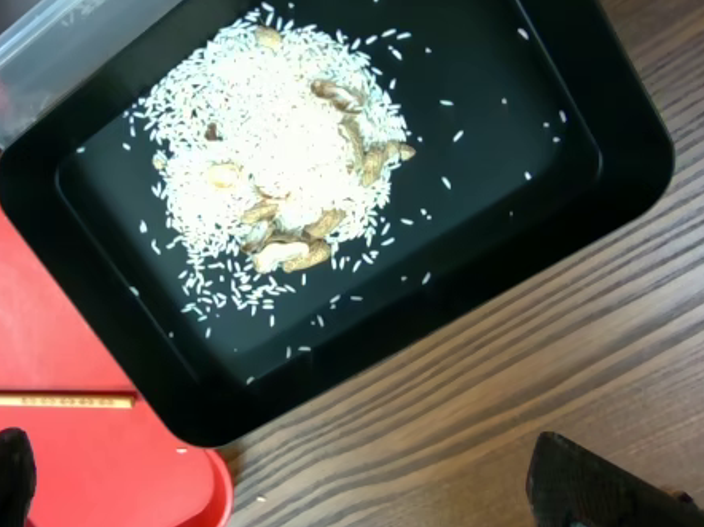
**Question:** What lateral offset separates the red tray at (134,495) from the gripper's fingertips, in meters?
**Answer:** left 0.096 m

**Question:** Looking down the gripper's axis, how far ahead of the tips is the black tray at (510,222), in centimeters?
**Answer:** 17.9 cm

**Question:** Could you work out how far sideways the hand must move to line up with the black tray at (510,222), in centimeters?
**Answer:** right 11.7 cm

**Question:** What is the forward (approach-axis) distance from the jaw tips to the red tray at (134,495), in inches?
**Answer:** 6.7 in

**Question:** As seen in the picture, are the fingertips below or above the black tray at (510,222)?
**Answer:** below

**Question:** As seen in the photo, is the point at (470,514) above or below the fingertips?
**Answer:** below

